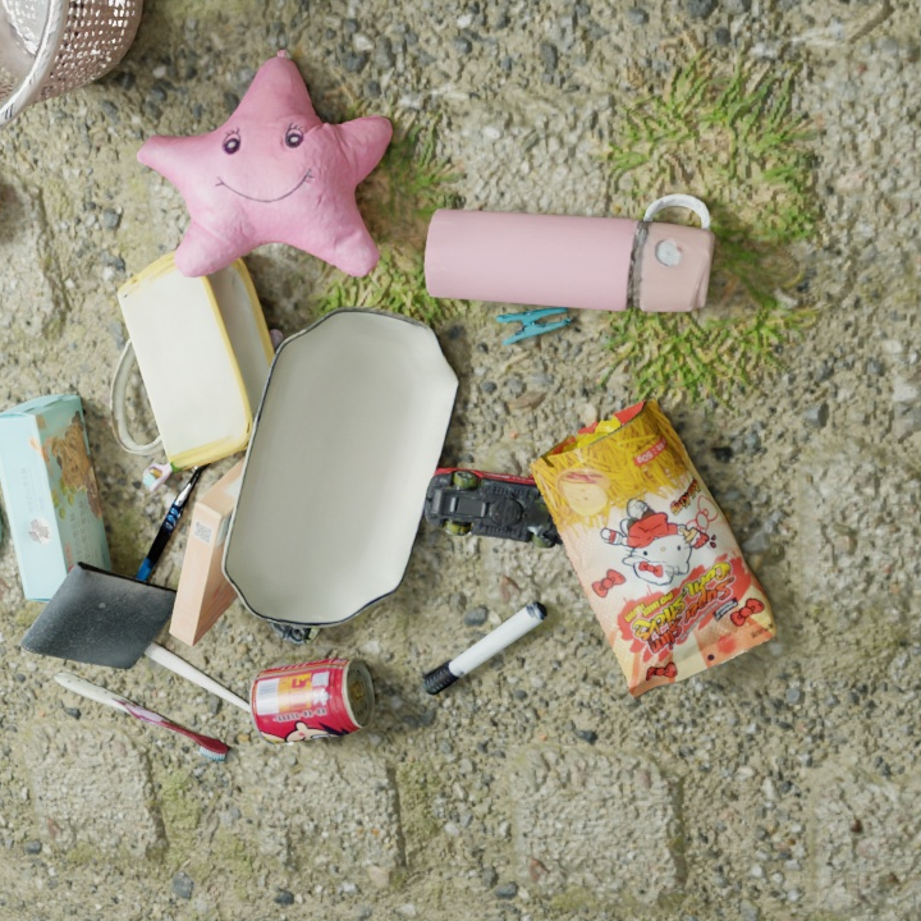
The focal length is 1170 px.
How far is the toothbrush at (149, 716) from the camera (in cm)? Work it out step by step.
Opposite edges: (57, 673), (226, 754)
True size parallel to the image plane: about 17.9 cm
Apparent size = sqrt((226 - 57)^2 + (754 - 673)^2) = 187 px
Depth = focal length * true size / apparent size = 1170 * 17.9 / 187 = 112.0 cm
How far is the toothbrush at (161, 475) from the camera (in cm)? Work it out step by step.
Opposite edges: (144, 470), (281, 342)
True size parallel to the image plane: about 15.9 cm
Apparent size = sqrt((281 - 144)^2 + (470 - 342)^2) = 187 px
Depth = focal length * true size / apparent size = 1170 * 15.9 / 187 = 99.5 cm
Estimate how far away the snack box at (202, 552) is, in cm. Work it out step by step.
Opposite edges: (231, 468), (197, 642)
True size parallel to the image plane: about 14.7 cm
Apparent size = sqrt((231 - 197)^2 + (642 - 468)^2) = 177 px
Depth = focal length * true size / apparent size = 1170 * 14.7 / 177 = 97.2 cm
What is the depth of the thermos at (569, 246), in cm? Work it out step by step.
Opposite edges: (424, 251), (714, 251)
True size parallel to the image plane: about 20.9 cm
Apparent size = 714 - 424 = 290 px
Depth = focal length * true size / apparent size = 1170 * 20.9 / 290 = 84.3 cm
